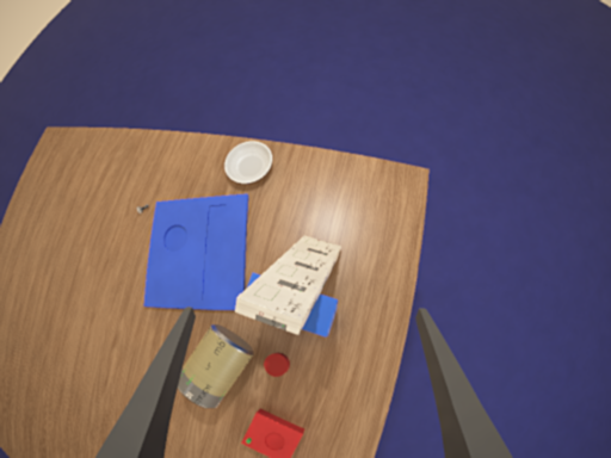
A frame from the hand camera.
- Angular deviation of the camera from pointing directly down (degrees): 20
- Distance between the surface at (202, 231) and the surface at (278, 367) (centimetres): 25.7
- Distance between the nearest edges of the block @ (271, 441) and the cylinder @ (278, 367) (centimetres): 6.1
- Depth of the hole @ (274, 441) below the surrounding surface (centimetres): 0.5
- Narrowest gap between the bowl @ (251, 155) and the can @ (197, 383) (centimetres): 23.9
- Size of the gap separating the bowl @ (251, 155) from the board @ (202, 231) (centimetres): 1.9
